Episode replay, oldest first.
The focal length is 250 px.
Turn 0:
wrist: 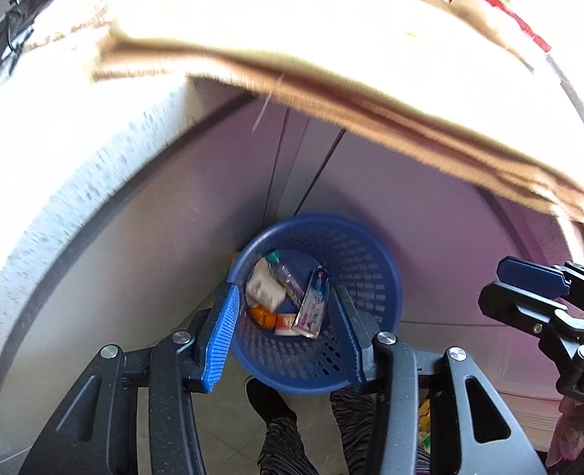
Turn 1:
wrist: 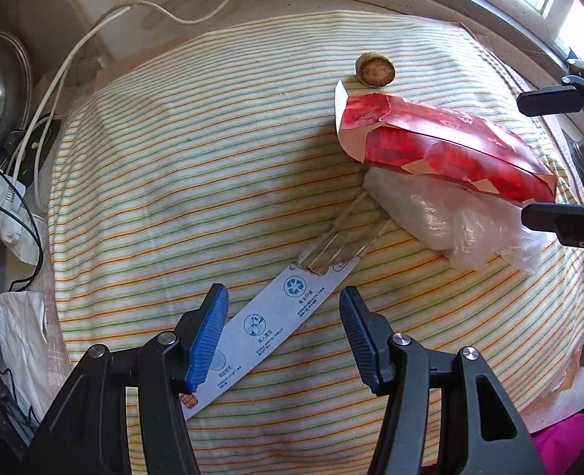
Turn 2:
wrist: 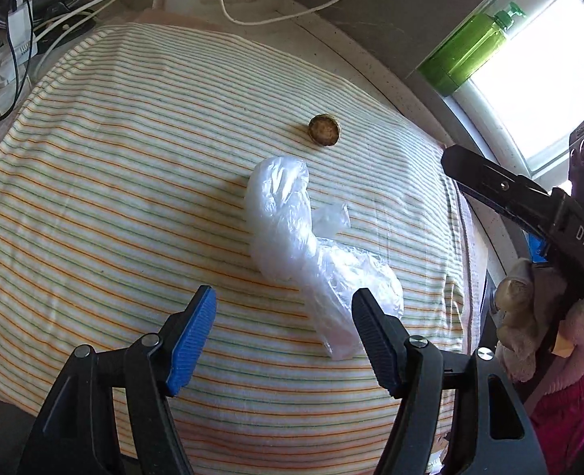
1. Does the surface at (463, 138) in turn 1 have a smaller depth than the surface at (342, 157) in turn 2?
yes
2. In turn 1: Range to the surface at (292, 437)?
about 0.119 m
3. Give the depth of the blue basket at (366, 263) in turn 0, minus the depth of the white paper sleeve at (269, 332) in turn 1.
0.230 m
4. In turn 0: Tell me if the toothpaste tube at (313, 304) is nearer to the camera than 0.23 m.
no
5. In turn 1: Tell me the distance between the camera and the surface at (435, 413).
about 0.111 m
